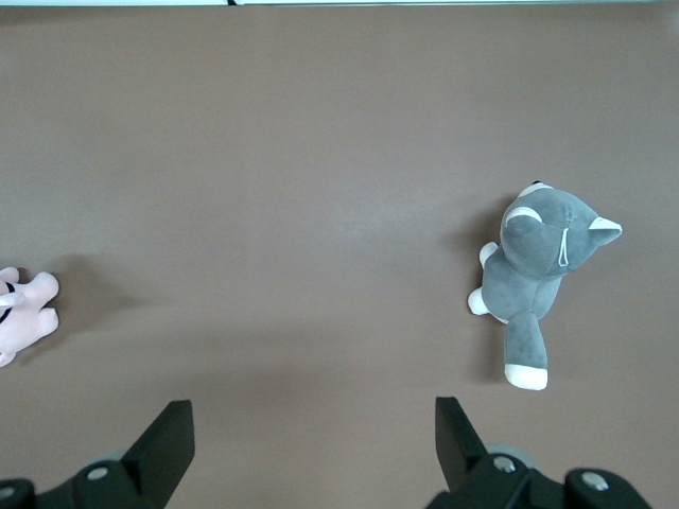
Please tell me the depth of the grey-and-white plush dog as seen from the camera. 20.4 inches
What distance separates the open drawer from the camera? I can't spot any open drawer.
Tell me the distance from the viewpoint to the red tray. I can't see the red tray here.
What depth would a depth sensor at the camera report for the pale pink-and-white plush animal? 22.3 inches
